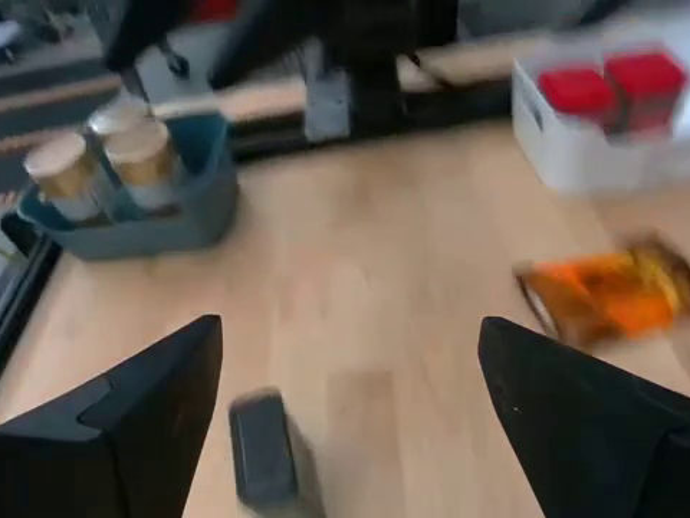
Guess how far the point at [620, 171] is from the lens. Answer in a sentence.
The point at [620, 171] has a depth from the camera of 40.2 cm.
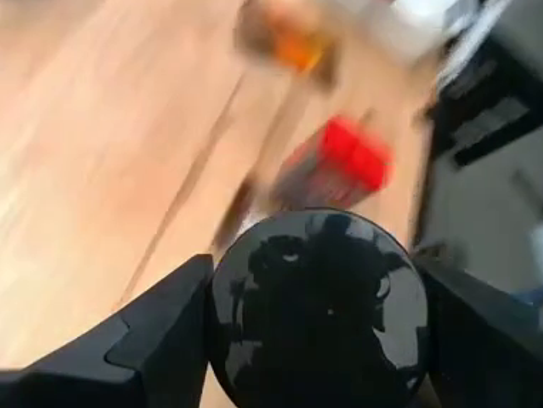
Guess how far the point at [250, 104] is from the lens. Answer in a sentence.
The point at [250, 104] has a depth from the camera of 44.6 cm.
